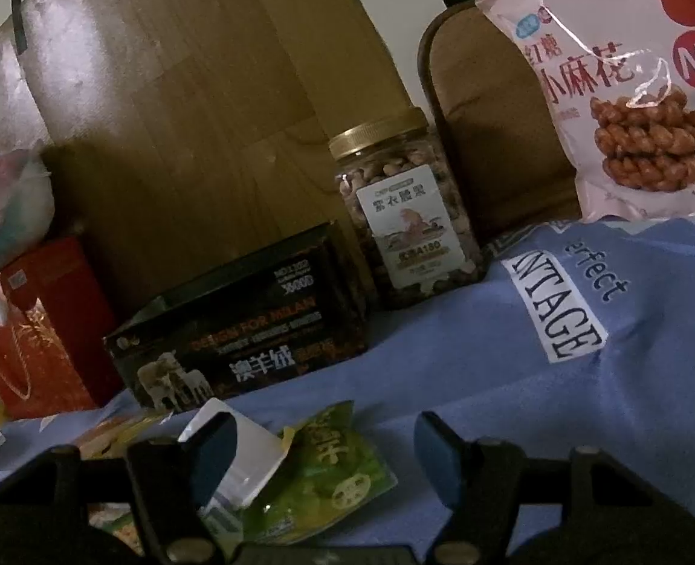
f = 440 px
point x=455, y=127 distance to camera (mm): 397
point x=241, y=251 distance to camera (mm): 481
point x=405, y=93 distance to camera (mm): 406
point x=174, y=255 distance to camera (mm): 492
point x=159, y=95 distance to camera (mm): 425
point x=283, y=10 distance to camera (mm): 382
